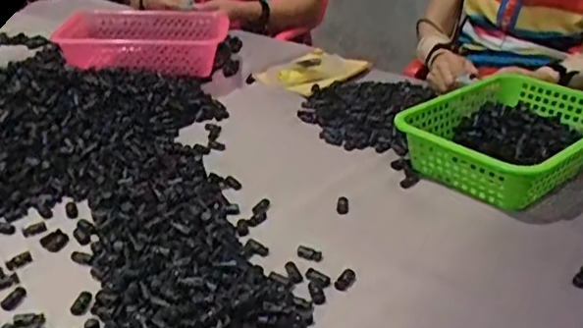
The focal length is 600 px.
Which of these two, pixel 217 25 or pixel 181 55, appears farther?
pixel 217 25

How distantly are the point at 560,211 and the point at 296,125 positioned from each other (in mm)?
426

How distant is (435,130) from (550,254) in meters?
0.239

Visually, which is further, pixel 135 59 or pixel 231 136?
pixel 135 59

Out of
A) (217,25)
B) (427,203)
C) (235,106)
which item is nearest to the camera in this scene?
(427,203)

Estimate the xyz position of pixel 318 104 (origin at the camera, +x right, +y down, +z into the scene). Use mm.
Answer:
(47, -102, 1036)

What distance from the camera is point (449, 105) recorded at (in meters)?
0.868

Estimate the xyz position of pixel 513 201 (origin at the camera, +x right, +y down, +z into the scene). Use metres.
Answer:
(0.285, 0.048, 0.769)

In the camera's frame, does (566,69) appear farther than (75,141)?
Yes

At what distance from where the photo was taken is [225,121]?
3.280ft

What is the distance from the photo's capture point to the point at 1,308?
60.3cm

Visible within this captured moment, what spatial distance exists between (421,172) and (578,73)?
0.492 meters

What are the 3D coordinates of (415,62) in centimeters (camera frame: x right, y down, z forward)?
(24.2, -19.8, 116.9)

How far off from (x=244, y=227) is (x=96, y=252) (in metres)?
0.170

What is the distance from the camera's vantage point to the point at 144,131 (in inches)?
35.87

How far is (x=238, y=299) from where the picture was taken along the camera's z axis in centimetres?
56.5

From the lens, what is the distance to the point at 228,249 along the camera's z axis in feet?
2.152

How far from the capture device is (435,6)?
129.6cm

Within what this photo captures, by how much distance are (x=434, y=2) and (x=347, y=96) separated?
40.9 centimetres

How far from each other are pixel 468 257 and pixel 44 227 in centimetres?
52.3

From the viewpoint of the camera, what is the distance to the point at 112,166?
0.824 metres

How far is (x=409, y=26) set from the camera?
2062 mm

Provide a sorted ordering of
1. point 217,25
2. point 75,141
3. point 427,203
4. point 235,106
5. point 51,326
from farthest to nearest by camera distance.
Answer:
point 217,25 → point 235,106 → point 75,141 → point 427,203 → point 51,326
